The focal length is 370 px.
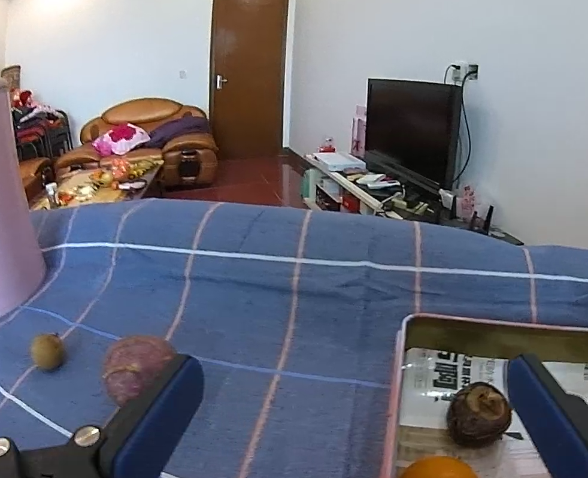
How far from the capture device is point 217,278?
28.5 centimetres

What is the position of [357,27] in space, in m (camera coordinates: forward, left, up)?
(2.330, -0.406, 1.548)

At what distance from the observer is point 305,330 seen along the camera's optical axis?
0.838 feet

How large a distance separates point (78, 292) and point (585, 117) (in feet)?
4.326

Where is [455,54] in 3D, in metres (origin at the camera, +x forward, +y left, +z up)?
(1.425, -0.711, 0.871)

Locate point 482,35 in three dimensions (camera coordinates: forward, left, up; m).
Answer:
(1.231, -0.759, 0.885)

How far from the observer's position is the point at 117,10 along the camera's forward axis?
3204mm

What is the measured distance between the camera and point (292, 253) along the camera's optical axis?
28.2cm

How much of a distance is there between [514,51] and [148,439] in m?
1.541

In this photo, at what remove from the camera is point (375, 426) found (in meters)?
0.186

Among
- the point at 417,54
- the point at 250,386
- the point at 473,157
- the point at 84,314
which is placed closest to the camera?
the point at 250,386

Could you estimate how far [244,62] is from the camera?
3.881 meters

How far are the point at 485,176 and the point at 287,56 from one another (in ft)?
11.070

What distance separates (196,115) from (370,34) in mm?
2029

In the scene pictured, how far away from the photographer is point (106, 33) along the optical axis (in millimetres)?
3275

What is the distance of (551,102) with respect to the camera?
97.3cm

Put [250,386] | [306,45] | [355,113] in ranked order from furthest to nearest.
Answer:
[306,45] > [355,113] > [250,386]

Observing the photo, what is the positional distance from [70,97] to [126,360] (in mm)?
4417

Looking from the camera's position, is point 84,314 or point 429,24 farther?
point 429,24

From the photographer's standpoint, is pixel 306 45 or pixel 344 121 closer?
pixel 344 121

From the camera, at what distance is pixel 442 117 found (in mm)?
1380

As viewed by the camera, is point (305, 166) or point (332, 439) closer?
point (332, 439)

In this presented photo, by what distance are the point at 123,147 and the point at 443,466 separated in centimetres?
342.5
